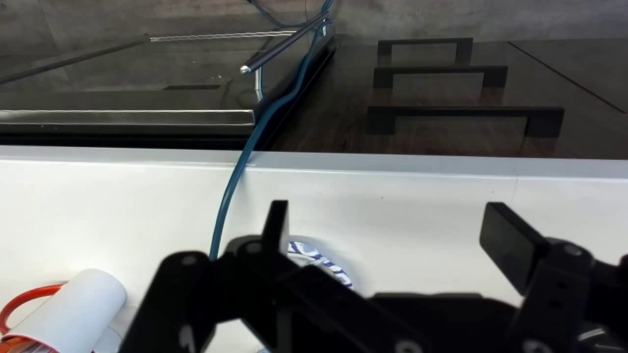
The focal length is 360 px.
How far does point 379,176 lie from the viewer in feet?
1.152

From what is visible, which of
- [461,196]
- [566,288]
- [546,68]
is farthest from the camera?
[546,68]

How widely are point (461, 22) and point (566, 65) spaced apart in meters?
0.391

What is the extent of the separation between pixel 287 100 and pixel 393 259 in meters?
0.247

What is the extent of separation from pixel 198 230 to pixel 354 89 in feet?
1.262

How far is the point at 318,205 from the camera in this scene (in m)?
0.379

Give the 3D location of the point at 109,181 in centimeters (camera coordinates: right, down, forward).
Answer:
(-23.9, 0.4, 41.6)

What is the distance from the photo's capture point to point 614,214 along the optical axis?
33.2cm

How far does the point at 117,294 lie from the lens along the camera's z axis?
1.624ft

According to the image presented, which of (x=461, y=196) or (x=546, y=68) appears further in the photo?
(x=546, y=68)

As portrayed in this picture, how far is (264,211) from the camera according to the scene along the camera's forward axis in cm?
39.5

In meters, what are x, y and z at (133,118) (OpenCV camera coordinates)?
(-0.223, -0.072, 0.439)

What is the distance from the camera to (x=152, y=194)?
413 millimetres

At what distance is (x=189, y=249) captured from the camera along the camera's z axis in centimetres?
44.6

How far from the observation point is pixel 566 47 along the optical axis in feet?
3.057

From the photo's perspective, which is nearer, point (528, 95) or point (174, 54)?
point (528, 95)

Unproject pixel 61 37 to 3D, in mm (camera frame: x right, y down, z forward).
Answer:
(-916, -504, 1294)

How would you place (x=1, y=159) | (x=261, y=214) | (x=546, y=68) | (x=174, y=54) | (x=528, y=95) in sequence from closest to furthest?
(x=261, y=214)
(x=1, y=159)
(x=528, y=95)
(x=546, y=68)
(x=174, y=54)

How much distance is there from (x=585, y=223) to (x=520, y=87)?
0.357 metres

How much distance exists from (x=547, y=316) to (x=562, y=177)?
299mm

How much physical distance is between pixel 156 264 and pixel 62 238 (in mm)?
132

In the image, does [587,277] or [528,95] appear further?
[528,95]

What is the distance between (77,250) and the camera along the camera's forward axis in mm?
485
